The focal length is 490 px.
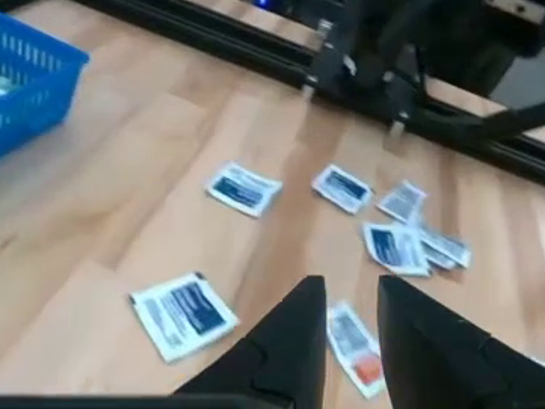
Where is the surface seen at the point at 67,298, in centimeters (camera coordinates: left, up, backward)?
(11.8, -5.4, -29.1)

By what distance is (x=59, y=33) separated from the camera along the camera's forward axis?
507mm

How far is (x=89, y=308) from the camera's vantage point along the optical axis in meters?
0.289

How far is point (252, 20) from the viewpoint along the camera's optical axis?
0.655 m

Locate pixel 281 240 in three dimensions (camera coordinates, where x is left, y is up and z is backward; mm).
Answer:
(-8, -27, -370)

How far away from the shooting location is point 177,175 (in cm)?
39.4

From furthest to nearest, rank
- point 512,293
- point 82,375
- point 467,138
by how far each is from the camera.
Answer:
point 467,138
point 512,293
point 82,375

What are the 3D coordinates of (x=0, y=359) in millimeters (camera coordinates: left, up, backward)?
(138, -79, -256)

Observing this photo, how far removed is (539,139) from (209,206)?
46.9 centimetres

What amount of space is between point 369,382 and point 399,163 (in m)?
0.260

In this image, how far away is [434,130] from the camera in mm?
543

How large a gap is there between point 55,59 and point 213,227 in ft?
0.589

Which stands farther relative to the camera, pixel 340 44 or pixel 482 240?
pixel 340 44

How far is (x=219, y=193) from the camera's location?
0.388 m

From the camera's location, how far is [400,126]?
525 millimetres

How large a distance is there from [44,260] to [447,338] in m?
0.287

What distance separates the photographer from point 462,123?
53.8cm

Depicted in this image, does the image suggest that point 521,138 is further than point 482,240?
Yes

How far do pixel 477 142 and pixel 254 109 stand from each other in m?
0.254

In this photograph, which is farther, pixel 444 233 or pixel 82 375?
pixel 444 233

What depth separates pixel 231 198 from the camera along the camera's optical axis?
38.8 centimetres

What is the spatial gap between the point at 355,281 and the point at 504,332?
12.2 centimetres

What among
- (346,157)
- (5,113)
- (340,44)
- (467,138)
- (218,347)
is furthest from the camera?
(340,44)
